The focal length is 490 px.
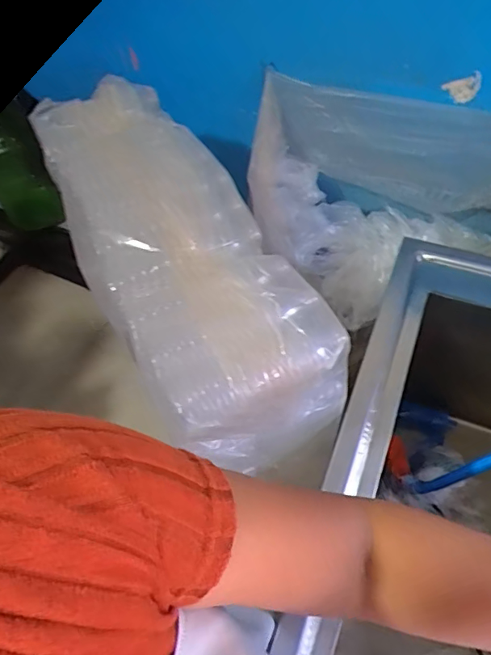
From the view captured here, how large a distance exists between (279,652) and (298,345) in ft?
1.04

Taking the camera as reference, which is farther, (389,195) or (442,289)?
(389,195)

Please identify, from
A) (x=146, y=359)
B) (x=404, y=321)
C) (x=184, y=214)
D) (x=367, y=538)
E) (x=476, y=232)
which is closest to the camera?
(x=367, y=538)

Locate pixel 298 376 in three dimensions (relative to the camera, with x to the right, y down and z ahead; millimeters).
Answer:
(58, 53, 531)

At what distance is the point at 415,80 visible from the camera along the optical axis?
2.659 feet

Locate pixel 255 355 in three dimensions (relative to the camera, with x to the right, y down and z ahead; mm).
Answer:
(11, 30, 528)

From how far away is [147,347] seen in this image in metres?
0.56

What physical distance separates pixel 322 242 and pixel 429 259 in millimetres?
227

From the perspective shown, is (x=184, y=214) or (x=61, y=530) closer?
(x=184, y=214)

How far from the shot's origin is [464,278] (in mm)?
769

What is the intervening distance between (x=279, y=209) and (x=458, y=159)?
1.073 feet

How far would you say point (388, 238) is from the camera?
0.95 metres

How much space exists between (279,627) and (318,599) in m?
0.24

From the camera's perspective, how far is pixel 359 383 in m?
0.67

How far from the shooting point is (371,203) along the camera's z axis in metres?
0.99

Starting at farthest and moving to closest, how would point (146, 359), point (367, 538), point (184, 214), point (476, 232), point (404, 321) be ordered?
1. point (476, 232)
2. point (404, 321)
3. point (184, 214)
4. point (146, 359)
5. point (367, 538)

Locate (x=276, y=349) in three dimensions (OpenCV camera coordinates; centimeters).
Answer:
(3.3, 2.4, 52.5)

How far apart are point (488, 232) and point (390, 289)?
0.33 meters

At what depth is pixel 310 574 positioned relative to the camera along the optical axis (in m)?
0.31

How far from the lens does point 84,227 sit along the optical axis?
70.8 centimetres

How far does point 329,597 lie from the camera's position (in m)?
0.32

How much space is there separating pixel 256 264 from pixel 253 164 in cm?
38.9

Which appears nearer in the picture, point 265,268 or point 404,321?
point 265,268
